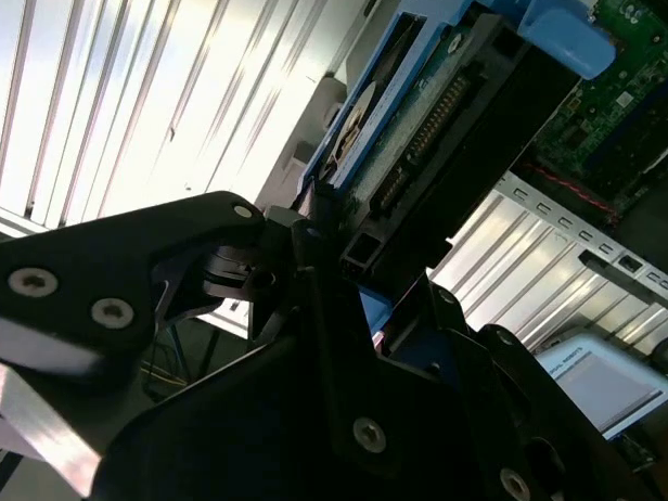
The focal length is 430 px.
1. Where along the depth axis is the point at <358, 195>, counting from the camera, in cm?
about 13.8 cm
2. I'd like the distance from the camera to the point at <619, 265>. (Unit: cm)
about 34.1 cm
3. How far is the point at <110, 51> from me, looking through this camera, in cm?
about 42.3 cm
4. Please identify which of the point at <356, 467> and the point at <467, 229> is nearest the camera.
the point at <356, 467>
